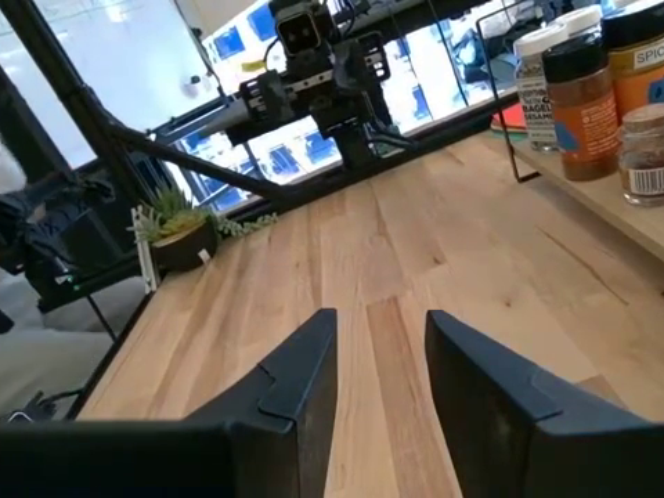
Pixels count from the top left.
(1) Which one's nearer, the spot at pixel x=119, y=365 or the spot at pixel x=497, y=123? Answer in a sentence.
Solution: When the spot at pixel x=119, y=365 and the spot at pixel x=497, y=123 are compared by distance to the camera, the closer is the spot at pixel x=119, y=365.
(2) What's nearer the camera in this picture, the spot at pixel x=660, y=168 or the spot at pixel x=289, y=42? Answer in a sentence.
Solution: Of the spot at pixel x=660, y=168 and the spot at pixel x=289, y=42, nearest the camera position is the spot at pixel x=660, y=168.
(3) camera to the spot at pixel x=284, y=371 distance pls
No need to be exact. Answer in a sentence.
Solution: The spot at pixel x=284, y=371 appears at a camera distance of 7 centimetres.
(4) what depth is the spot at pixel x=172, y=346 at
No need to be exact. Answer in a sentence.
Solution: Relative to the camera, the spot at pixel x=172, y=346 sits at a depth of 51 centimetres.
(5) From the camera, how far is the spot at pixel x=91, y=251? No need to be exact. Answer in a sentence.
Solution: The distance from the camera to the spot at pixel x=91, y=251 is 89 centimetres.
